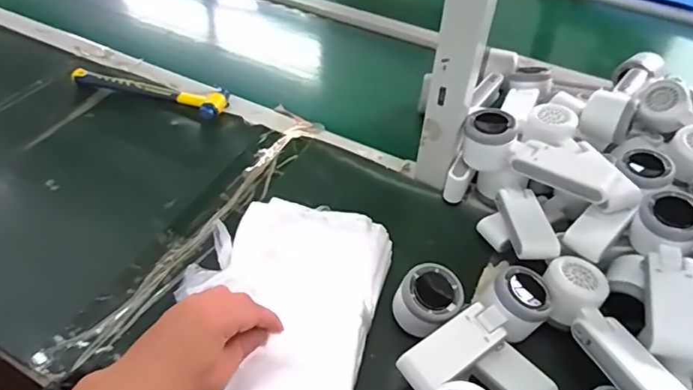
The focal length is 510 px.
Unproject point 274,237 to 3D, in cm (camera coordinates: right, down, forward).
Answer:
(-7.3, 4.3, 51.9)

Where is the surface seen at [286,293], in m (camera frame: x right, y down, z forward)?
(-0.055, 0.091, 0.473)

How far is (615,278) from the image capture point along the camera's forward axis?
1.677 feet

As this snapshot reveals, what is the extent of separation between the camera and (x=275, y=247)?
50.8 cm

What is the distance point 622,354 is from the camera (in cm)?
43.5

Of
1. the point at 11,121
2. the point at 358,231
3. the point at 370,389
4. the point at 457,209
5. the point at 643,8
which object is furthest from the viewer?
the point at 643,8

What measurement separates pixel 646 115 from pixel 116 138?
0.71m

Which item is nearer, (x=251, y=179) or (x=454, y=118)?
(x=454, y=118)

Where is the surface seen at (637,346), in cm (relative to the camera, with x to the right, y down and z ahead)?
(24.7, 12.9, 44.0)

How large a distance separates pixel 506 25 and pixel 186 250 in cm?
85.2

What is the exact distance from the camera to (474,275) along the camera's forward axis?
0.56 meters

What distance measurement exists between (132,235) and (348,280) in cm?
26.5

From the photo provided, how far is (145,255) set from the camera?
22.42 inches

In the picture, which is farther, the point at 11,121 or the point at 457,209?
the point at 11,121

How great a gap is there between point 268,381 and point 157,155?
38.2 cm

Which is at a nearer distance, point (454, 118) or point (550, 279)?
point (550, 279)

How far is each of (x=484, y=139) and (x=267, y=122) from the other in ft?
1.05

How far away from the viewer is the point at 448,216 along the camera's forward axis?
61.3 centimetres

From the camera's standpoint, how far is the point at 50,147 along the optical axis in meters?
0.70

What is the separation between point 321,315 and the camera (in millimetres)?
472

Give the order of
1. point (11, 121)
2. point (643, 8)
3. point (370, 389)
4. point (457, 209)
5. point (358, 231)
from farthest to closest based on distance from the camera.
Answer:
point (643, 8)
point (11, 121)
point (457, 209)
point (358, 231)
point (370, 389)

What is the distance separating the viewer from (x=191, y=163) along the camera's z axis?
67.8 cm

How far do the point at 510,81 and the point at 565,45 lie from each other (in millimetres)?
945
